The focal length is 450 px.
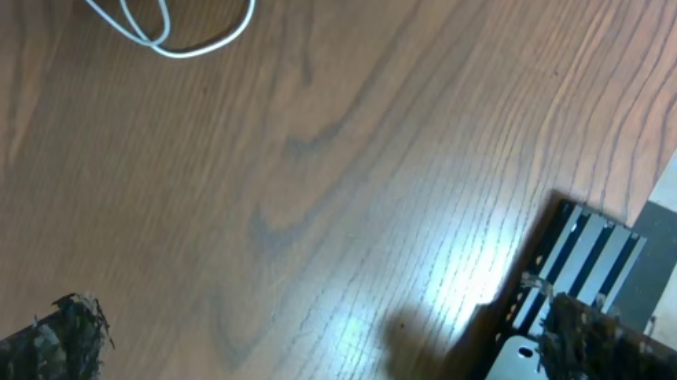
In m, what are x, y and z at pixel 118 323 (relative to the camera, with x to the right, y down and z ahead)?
(-0.173, 0.105, 0.341)

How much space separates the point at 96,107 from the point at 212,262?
145 millimetres

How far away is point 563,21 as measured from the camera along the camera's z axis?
333 millimetres

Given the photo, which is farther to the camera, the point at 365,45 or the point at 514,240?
the point at 514,240

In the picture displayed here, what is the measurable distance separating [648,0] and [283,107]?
279 mm

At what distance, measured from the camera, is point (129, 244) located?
334 millimetres

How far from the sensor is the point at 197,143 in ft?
1.072

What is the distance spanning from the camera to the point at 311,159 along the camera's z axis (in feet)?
1.095

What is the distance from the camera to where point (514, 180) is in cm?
34.6

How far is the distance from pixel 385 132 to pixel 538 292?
0.164 metres

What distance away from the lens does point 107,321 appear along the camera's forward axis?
34.0 centimetres

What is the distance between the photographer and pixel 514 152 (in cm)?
34.3

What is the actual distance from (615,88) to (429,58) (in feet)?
0.468

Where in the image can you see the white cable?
[166,54]

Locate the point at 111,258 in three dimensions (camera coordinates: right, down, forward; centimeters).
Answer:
(-17.5, 5.3, 33.4)

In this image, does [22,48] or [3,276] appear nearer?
[22,48]

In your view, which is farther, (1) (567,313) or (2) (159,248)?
(2) (159,248)

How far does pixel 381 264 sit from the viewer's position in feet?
1.141
